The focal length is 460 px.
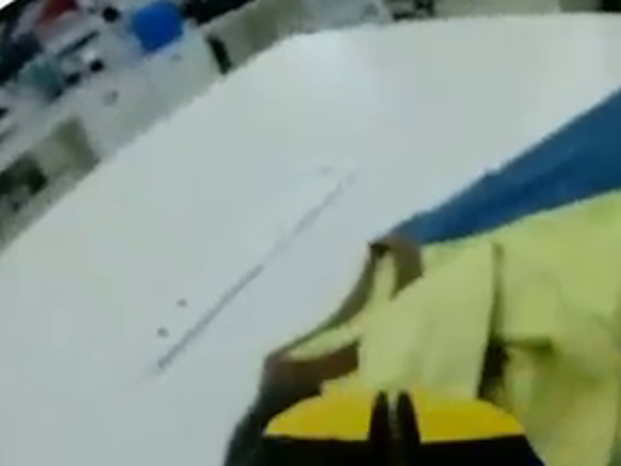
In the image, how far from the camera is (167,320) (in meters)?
0.382

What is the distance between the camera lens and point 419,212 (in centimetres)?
36.0

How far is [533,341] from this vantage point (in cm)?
19.2

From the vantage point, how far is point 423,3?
9.880 ft

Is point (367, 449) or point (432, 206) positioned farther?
point (432, 206)

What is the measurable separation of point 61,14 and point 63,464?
5918 millimetres

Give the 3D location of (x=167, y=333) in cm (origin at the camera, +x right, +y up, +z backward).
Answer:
(-12.3, -8.5, -37.0)

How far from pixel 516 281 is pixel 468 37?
0.552 meters

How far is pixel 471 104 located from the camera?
0.467m

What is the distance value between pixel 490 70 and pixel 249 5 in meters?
2.206

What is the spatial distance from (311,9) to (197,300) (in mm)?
2325

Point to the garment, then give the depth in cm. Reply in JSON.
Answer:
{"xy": [544, 305], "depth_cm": 20.5}

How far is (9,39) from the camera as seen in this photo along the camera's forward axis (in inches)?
170.11

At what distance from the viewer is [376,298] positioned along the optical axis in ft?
0.989

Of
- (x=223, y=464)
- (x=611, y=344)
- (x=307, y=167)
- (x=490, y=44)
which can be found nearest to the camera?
(x=611, y=344)

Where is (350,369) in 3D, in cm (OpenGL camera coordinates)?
(2.2, -8.1, -26.3)

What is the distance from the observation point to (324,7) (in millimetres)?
2300

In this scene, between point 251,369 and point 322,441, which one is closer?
point 322,441
